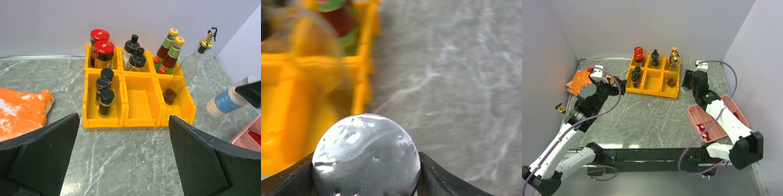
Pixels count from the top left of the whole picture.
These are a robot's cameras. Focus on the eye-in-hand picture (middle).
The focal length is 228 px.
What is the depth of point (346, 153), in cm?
11.5
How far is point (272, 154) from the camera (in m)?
0.321
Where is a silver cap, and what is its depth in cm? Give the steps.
Position in the image: (367, 167)
Opposite edges: (314, 151), (417, 185)
Size in pixels = √((417 - 314)² + (185 - 151)²) = 108 px
Physical size ≈ 5.6 cm
Depth = focal length × physical size / size in pixels = 228 × 5.6 / 108 = 11.8 cm
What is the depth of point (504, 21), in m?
0.432
